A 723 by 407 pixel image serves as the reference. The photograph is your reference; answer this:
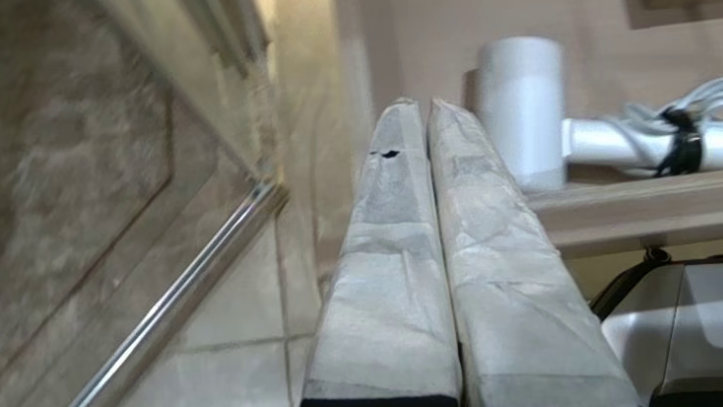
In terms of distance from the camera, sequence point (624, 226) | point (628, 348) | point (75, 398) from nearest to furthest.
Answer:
point (624, 226) < point (628, 348) < point (75, 398)

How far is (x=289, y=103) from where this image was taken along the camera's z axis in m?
0.77

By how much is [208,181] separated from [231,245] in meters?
0.08

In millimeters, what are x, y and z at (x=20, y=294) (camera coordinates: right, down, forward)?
(-368, 97, 709)

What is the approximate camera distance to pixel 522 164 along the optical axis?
1.458ft

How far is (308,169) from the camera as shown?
75.6cm

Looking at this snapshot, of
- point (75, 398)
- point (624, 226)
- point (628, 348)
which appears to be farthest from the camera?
point (75, 398)

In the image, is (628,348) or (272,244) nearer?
(628,348)

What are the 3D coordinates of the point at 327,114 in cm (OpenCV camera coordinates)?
(-4.1, -10.6, 76.8)

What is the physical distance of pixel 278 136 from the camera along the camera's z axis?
739 millimetres

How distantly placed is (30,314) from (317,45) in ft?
1.44

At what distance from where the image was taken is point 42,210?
0.73m

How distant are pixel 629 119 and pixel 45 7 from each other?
68.9 centimetres

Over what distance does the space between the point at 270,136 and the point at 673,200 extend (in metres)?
0.46

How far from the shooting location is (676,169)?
0.45 metres

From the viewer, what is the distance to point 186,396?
2.314 feet

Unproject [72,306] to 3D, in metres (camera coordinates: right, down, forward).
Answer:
(-0.310, 0.110, 0.706)

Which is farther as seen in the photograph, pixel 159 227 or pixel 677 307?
pixel 159 227

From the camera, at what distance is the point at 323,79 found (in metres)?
0.78

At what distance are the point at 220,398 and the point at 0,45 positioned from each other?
0.49m

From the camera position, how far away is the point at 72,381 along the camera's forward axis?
686 mm

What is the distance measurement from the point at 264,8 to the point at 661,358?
1.882ft

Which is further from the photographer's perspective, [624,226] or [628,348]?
[628,348]
